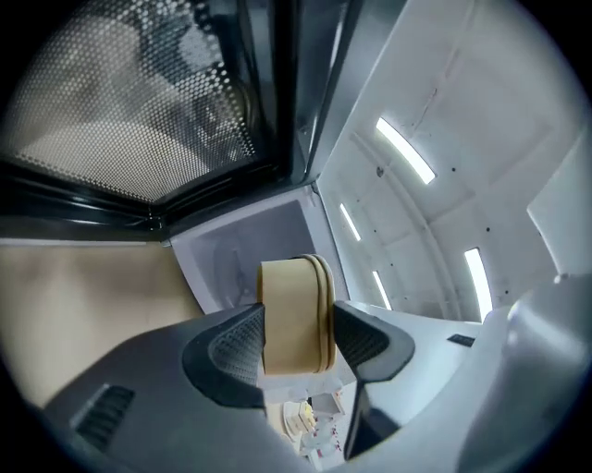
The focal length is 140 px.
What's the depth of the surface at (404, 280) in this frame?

Looks like 3.019 m.

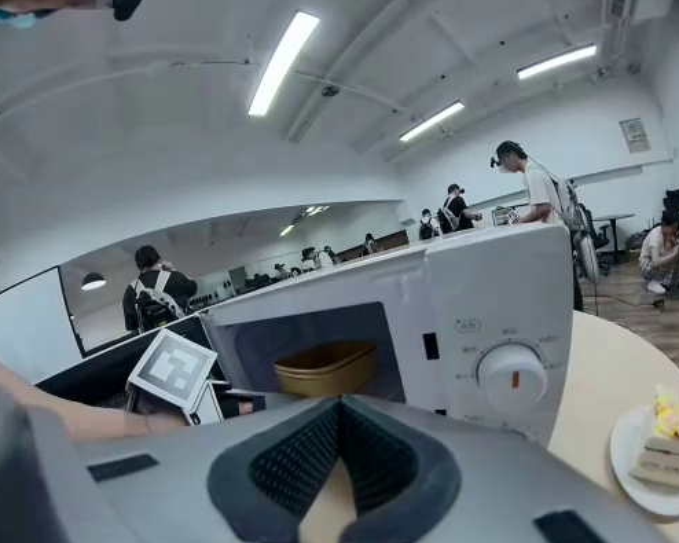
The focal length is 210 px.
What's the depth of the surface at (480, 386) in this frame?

Looks like 0.101 m.

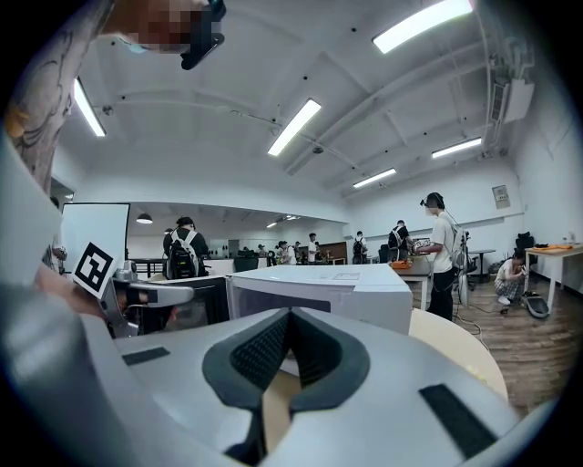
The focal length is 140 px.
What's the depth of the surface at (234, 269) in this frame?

Looks like 2.870 m.

